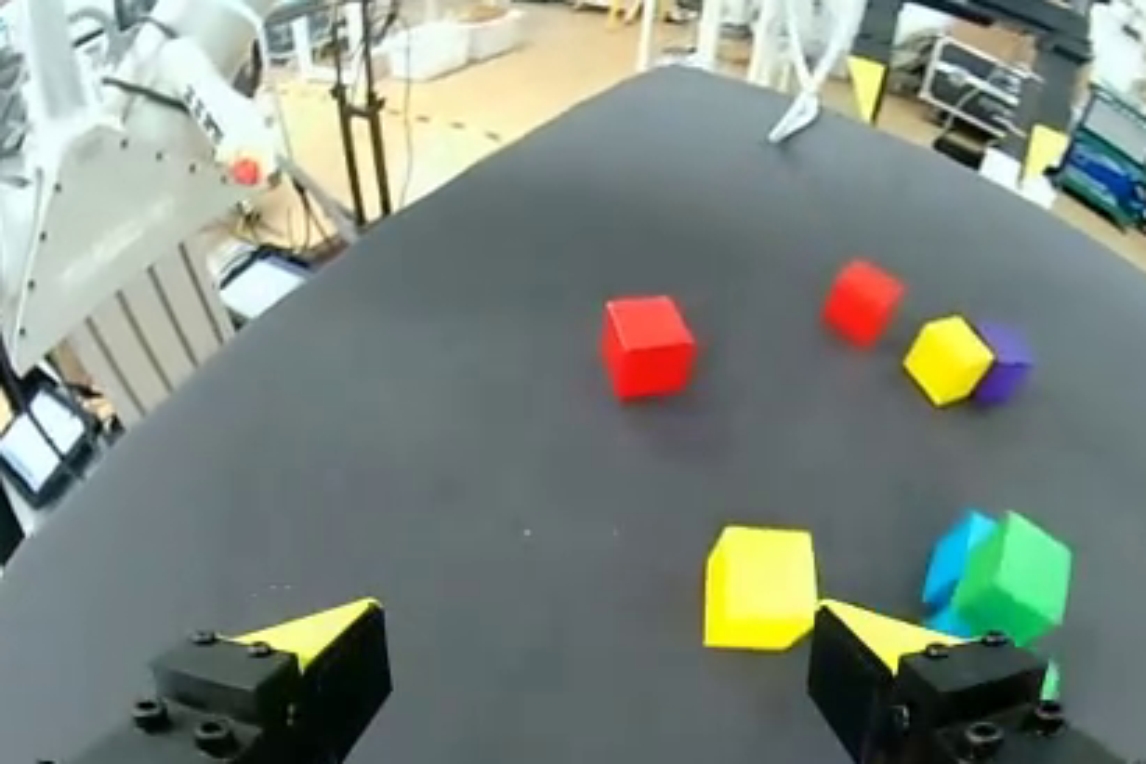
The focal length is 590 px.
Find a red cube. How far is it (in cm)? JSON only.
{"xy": [648, 347], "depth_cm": 23.4}
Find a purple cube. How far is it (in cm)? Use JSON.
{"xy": [1007, 375], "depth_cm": 26.5}
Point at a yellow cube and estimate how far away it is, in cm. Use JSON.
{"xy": [759, 570], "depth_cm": 17.3}
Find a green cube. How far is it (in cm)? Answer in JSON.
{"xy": [1013, 584], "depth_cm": 14.3}
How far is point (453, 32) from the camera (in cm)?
251.2
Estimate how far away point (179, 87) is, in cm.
34.2
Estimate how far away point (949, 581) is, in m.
0.185
